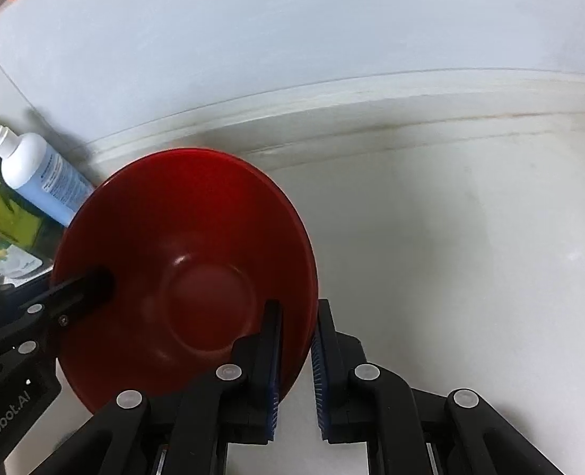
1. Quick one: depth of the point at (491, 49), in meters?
0.243 meters
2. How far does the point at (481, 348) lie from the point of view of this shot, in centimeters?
22.0 centimeters
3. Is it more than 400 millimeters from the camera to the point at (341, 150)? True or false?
False
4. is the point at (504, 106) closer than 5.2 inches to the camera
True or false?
False
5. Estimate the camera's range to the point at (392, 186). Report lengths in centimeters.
29.1 centimeters
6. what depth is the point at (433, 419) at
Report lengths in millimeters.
63 millimeters
